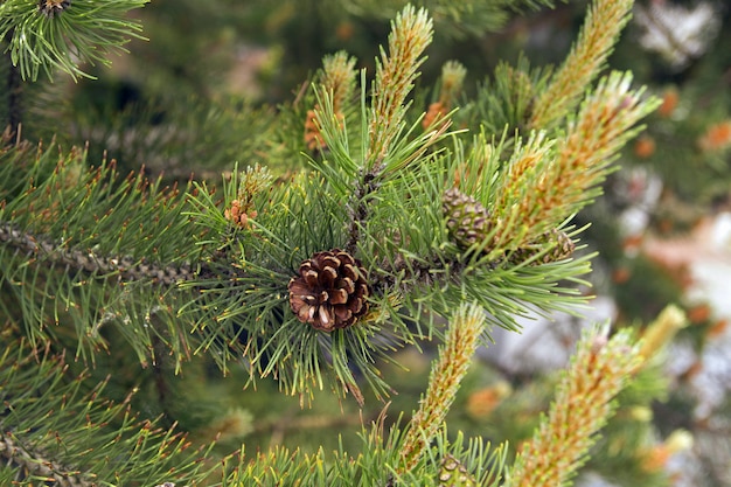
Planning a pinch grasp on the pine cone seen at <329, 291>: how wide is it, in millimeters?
46 mm
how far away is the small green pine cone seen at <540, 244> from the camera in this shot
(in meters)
0.555 m
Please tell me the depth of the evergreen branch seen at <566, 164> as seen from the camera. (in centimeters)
51.1 cm
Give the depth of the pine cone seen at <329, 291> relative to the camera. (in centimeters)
60.8 cm
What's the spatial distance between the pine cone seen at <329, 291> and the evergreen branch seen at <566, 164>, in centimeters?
16.9 cm
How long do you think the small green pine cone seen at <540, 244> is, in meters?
0.036 m
